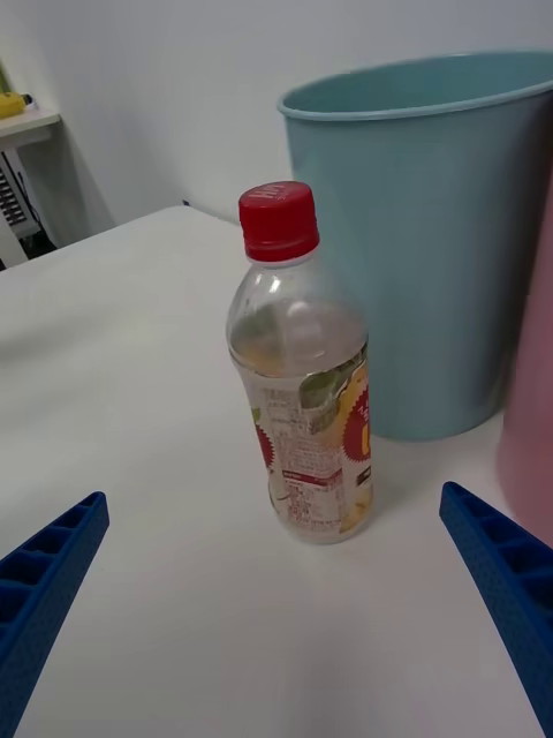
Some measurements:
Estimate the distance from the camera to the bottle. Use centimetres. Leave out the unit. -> 19.5
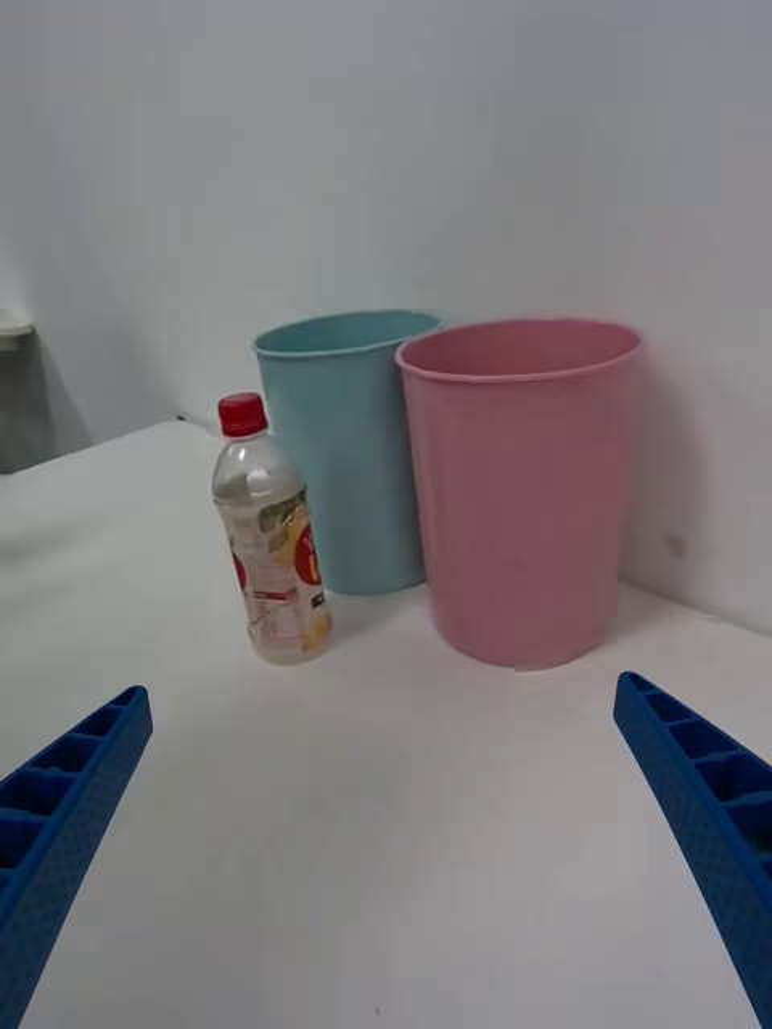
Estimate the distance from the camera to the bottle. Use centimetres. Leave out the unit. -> 45.3
